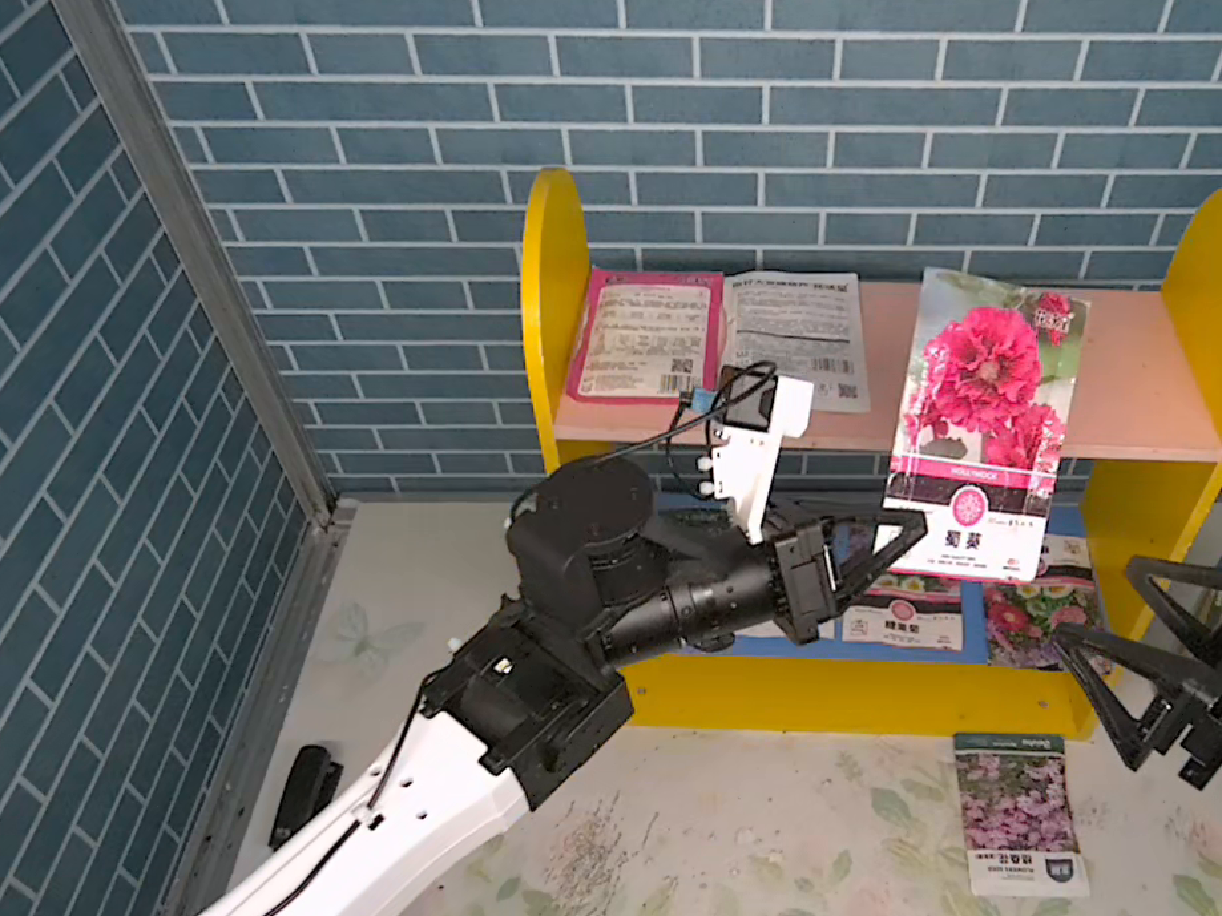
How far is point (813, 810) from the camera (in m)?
0.973
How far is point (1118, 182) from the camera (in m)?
0.956
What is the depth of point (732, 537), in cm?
53.7
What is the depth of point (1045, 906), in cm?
90.7
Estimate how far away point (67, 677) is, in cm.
80.8
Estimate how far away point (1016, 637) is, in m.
0.923
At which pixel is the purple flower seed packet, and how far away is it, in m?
(1021, 835), 0.941 m
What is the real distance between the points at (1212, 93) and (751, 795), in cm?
78.5
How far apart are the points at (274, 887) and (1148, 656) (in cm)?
41.5
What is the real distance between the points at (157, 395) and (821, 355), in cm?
64.8
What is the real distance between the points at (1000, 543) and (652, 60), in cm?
56.7
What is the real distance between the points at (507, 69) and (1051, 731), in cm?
82.1
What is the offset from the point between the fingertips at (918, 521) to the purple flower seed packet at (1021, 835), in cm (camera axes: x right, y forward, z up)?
16.2, 36.7, -27.8
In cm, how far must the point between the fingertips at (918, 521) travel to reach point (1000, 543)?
5.9
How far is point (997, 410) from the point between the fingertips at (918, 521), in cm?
8.1
